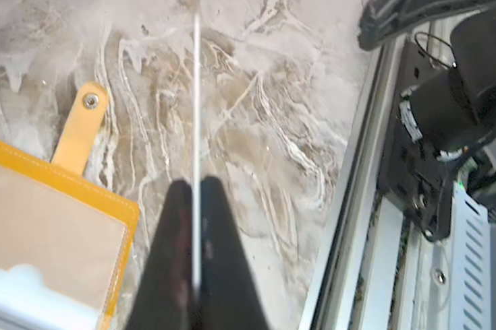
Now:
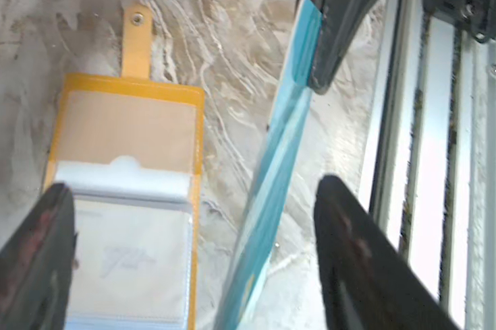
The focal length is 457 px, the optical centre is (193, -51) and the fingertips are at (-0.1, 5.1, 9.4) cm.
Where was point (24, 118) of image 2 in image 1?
out of view
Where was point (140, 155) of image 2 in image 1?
[47, 270]
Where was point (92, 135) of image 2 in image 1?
out of view
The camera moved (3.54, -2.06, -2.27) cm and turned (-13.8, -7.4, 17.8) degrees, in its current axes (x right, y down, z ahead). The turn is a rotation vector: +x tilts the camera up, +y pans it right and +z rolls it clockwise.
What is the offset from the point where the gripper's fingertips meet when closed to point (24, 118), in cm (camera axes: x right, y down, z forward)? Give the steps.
Same point in image 1: out of view, so can't triangulate
Depth by eye ≈ 32.5 cm
Right of the camera ≈ -12.0 cm
Down from the camera ≈ 11.2 cm
Offset = (right, down, depth) - fingertips = (-12.0, 11.2, 32.5) - (-0.1, 5.1, 9.4) = (-11.9, 6.1, 23.1) cm
Would the fingertips close on that exact spot? no
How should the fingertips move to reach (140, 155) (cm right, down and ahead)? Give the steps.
Same point in image 1: (47, 270)
Lens distortion: small, but non-square pixels can throw off triangulation
Depth by eye ≈ 31.7 cm
Right of the camera ≈ -3.7 cm
Down from the camera ≈ 13.4 cm
Offset = (right, down, depth) - fingertips = (-3.7, 13.4, 31.7) - (-0.1, 5.1, 9.4) = (-3.6, 8.3, 22.3) cm
Would the fingertips close on that exact spot? no
